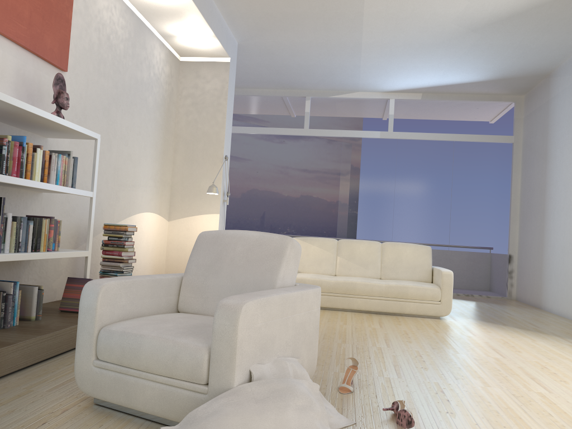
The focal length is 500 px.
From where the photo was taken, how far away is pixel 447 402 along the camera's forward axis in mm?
2680

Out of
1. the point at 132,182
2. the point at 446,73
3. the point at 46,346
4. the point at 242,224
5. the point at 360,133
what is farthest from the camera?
the point at 242,224

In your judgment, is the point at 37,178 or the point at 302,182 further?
the point at 302,182

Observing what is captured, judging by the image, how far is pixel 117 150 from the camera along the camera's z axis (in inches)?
205

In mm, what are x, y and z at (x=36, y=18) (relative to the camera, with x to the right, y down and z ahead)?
(-1885, -1480, 3744)

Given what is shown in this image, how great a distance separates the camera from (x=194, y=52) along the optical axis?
666cm

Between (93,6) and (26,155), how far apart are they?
82.6 inches

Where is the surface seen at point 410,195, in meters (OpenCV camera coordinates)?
(2.24, -0.34, 8.93)

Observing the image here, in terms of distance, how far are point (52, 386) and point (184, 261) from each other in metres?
4.20

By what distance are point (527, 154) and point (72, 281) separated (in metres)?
7.49

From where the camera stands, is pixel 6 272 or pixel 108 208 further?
pixel 108 208

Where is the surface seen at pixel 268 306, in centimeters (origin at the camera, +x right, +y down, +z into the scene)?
(-7, 40, 216)

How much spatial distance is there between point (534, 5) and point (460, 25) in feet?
2.87

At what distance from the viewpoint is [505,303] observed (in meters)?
7.88

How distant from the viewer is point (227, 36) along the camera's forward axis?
21.5 ft

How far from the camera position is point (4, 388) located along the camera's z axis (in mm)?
2457

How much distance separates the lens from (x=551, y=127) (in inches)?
291

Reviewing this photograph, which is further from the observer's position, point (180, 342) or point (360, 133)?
point (360, 133)

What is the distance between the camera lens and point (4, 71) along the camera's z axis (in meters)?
3.50

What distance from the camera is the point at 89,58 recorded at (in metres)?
4.58

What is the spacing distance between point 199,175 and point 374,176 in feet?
11.8

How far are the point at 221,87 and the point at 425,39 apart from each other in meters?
2.82

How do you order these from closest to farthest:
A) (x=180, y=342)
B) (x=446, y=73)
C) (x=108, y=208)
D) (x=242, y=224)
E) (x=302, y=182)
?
(x=180, y=342)
(x=108, y=208)
(x=446, y=73)
(x=242, y=224)
(x=302, y=182)
